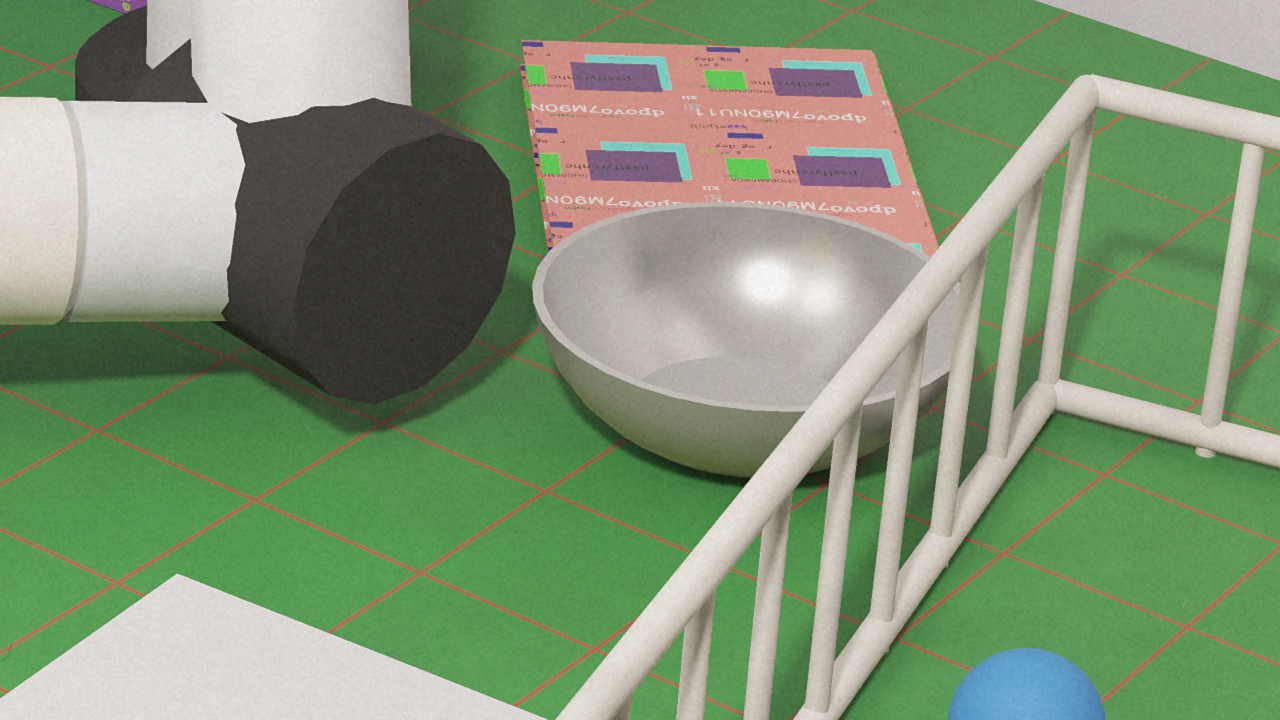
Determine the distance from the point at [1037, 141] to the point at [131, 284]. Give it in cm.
roughly 25.1 centimeters
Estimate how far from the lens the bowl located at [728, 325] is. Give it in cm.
roughly 122.9 centimeters
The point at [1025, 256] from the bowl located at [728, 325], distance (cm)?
roughly 12.2 centimeters
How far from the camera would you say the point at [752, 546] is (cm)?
roughly 113.8 centimeters
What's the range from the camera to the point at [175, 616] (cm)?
roughly 104.0 centimeters
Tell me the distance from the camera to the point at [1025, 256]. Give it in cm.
roughly 113.9 centimeters
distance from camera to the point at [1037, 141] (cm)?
roughly 112.5 centimeters
